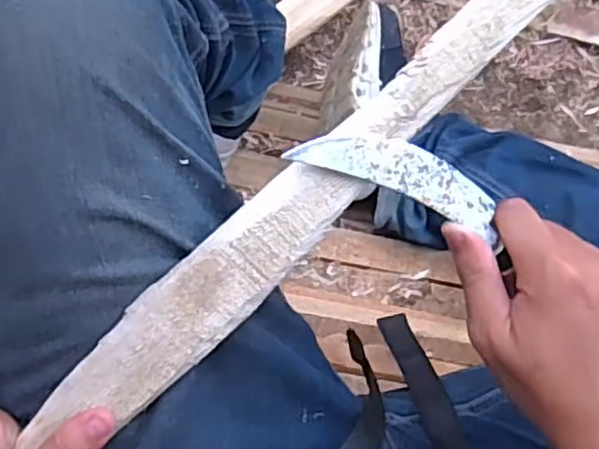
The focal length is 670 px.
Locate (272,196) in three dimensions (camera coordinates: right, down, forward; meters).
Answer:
(-0.014, -0.014, 0.319)

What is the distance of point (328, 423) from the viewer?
38.7cm

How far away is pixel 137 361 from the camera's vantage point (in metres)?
0.33

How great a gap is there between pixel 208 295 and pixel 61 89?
119 millimetres

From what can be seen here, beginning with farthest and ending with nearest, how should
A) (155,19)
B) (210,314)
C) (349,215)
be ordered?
(349,215) > (210,314) > (155,19)

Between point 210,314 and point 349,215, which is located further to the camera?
point 349,215

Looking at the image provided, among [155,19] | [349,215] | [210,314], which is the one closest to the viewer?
[155,19]

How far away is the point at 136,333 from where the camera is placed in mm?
324

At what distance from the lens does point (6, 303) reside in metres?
0.30

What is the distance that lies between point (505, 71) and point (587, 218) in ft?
1.59

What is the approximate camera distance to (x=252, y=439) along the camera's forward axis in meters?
0.37

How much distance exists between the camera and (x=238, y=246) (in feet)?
1.05

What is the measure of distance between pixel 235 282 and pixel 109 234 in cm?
6.4

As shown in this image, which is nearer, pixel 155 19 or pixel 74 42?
pixel 74 42

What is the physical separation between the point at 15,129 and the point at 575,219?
47.3 cm

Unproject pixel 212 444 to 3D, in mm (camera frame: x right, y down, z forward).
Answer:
(-46, 111, 357)

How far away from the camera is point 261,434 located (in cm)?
37.1

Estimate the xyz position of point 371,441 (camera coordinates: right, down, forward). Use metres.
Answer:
(0.038, 0.121, 0.404)

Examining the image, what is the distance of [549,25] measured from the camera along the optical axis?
3.325ft

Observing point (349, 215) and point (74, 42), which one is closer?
point (74, 42)

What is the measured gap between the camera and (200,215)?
0.34m

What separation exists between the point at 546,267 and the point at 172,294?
0.17 m

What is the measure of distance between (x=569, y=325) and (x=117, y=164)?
213 millimetres
